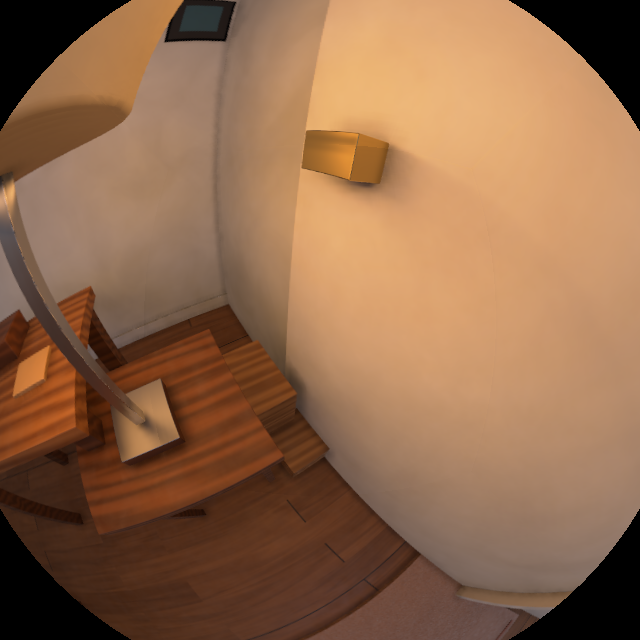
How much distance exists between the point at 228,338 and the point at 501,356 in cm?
135.5

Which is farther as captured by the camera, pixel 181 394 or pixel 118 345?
pixel 118 345

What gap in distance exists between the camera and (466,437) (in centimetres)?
26.8

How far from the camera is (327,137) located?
21.2cm

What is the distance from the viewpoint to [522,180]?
0.389 ft

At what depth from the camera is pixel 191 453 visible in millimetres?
305

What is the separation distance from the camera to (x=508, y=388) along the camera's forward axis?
199 mm

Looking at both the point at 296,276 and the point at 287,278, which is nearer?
the point at 296,276

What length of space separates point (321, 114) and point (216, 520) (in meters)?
1.28

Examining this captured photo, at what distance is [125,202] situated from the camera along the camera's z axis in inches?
27.09

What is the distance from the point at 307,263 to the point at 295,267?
5.2 cm

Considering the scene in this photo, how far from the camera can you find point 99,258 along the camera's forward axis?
73.3cm

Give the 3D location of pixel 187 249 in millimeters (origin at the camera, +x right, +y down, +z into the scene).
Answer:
(-768, -409, 1098)

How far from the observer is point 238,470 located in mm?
305

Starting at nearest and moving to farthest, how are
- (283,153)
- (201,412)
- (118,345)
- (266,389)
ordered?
(201,412) → (283,153) → (266,389) → (118,345)

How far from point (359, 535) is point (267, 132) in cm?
150.3

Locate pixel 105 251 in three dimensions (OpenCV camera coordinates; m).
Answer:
(-1.115, -0.356, 0.743)

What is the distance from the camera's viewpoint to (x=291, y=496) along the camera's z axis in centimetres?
73.4

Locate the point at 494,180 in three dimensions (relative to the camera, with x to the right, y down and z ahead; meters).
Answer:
(0.172, -0.138, 0.142)

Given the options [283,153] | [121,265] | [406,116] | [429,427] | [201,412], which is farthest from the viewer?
[121,265]

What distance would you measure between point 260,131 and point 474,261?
0.71m

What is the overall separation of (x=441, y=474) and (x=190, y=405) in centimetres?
52.7

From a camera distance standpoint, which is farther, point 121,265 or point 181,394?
point 121,265
